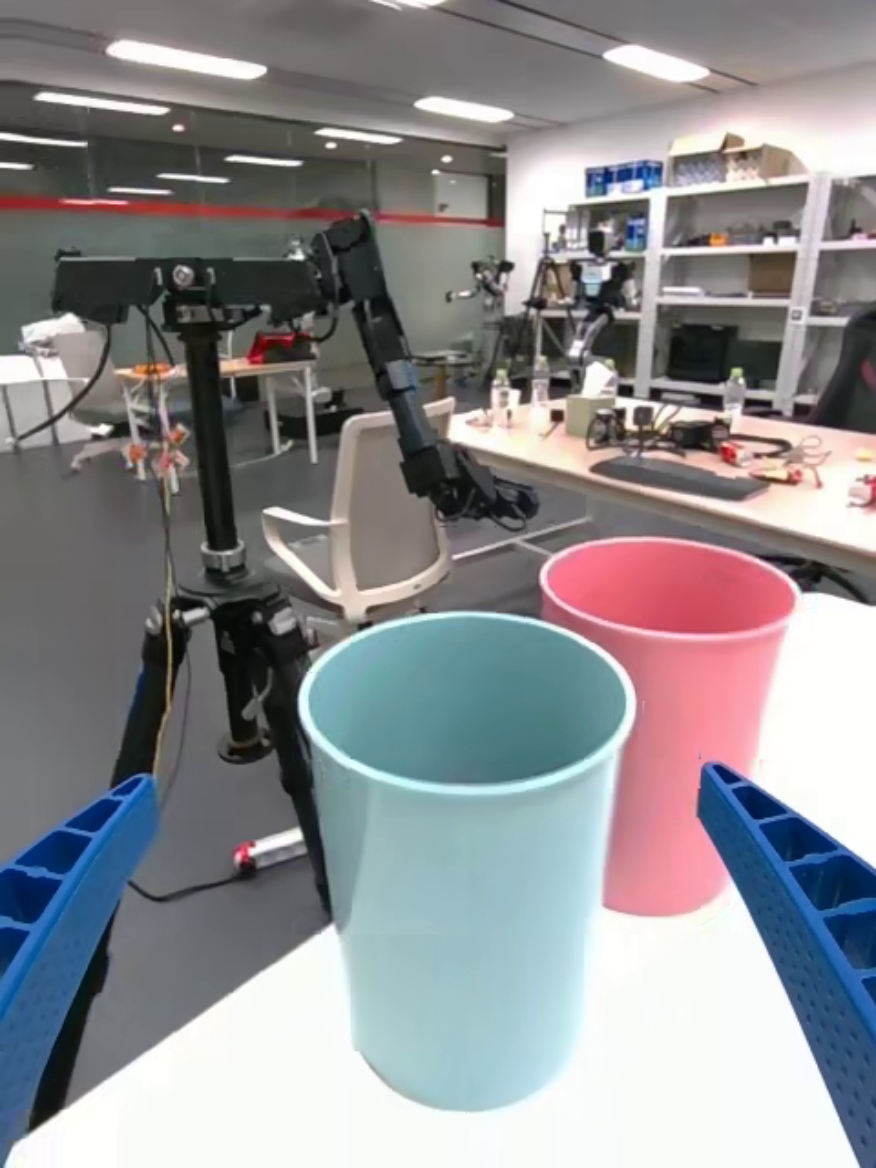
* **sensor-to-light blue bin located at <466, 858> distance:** 29.8cm
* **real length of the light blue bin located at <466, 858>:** 26.8cm
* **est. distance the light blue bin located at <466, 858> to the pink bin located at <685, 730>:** 18.6cm
